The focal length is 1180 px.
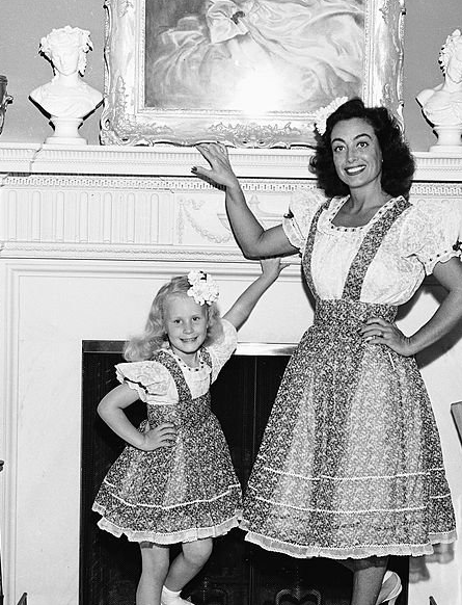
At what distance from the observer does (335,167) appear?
10.8 feet

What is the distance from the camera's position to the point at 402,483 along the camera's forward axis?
314 centimetres

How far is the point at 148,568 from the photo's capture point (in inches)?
131

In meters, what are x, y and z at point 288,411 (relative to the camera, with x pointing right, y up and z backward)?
(0.16, -0.30, -3.22)

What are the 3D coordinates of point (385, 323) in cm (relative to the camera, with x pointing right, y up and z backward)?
(42, -6, -318)

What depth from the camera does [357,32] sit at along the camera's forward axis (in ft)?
11.9

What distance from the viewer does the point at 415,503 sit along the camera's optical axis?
314 cm

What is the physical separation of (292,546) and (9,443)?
1053 mm

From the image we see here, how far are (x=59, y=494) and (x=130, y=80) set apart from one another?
4.30ft

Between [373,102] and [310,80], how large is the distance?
0.21 m

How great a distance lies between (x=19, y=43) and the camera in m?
3.68

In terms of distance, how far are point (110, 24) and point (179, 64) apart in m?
0.24

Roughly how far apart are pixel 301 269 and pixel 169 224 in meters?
0.44

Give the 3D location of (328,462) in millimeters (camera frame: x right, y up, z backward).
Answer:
(261, -426, -3149)

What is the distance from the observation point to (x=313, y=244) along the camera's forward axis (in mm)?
3274

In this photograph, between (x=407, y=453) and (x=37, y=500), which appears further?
(x=37, y=500)

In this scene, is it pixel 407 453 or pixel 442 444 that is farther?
pixel 442 444

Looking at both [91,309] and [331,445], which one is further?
[91,309]

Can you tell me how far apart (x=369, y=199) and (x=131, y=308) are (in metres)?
0.89

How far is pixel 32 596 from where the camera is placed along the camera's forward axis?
3.75 m

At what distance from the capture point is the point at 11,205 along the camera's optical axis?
3.64 meters
